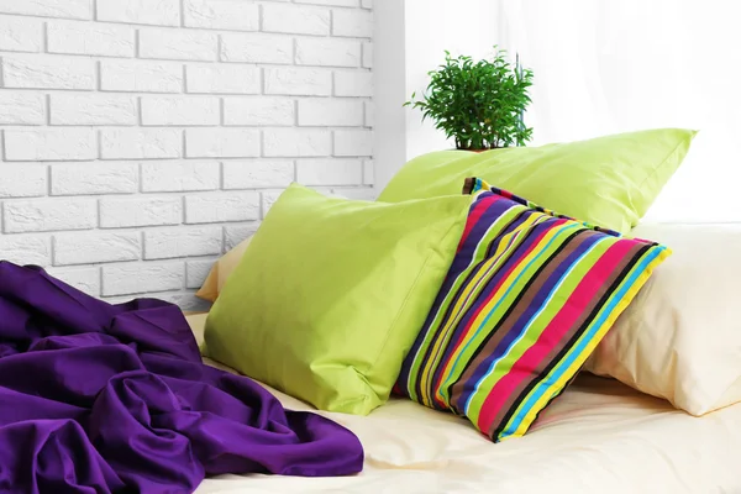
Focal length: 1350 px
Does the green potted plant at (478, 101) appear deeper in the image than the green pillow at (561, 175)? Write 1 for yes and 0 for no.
1
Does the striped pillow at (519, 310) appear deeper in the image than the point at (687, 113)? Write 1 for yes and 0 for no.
0
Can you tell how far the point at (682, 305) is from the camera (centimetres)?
Depth: 219.5 centimetres.
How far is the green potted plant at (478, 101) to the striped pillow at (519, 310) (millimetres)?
Around 1061 millimetres, point to point.
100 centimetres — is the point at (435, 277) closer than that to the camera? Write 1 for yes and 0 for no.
0
